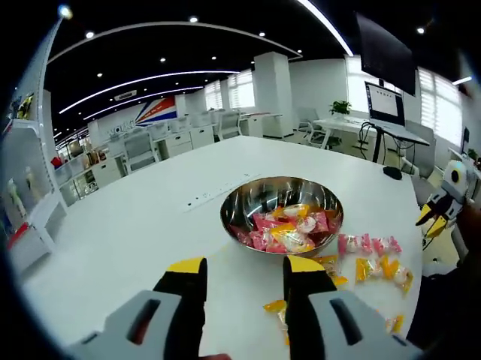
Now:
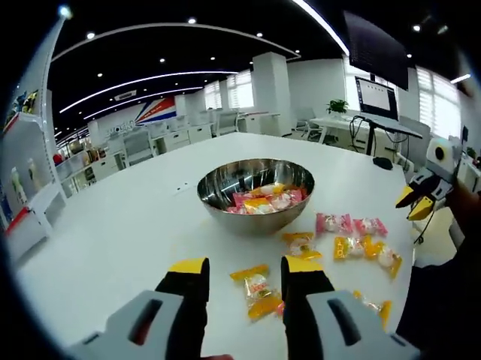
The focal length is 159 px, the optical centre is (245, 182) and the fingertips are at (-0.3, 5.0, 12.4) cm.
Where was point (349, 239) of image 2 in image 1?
[370, 261]
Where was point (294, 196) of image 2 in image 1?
[320, 220]
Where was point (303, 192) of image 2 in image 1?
[327, 214]
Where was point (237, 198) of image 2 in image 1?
[258, 220]
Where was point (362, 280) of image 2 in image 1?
[380, 300]
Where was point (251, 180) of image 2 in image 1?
[275, 202]
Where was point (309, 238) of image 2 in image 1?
[334, 262]
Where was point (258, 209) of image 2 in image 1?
[284, 236]
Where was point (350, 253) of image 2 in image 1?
[371, 275]
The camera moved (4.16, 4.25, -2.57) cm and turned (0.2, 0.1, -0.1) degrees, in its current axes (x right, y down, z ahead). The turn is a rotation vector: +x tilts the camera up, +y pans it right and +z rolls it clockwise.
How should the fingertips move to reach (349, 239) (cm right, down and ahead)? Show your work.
In image 1: (370, 261)
Lens distortion: too large to triangulate
Depth ~ 20.6 cm
Right of the camera ~ 17.0 cm
Down from the camera ~ 9.3 cm
Offset = (right, down, depth) - fingertips = (17.0, 9.3, 20.6) - (-0.3, 5.0, 12.4) = (17.3, 4.3, 8.2) cm
Is that point where the fingertips would close? no
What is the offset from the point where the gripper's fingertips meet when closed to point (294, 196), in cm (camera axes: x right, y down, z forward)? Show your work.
In image 1: (320, 220)
Lens distortion: too large to triangulate
Depth ~ 28.3 cm
Right of the camera ~ 9.1 cm
Down from the camera ~ 2.6 cm
Offset = (right, down, depth) - fingertips = (9.1, 2.6, 28.3) - (-0.3, 5.0, 12.4) = (9.4, -2.4, 15.9) cm
Is that point where the fingertips would close? no
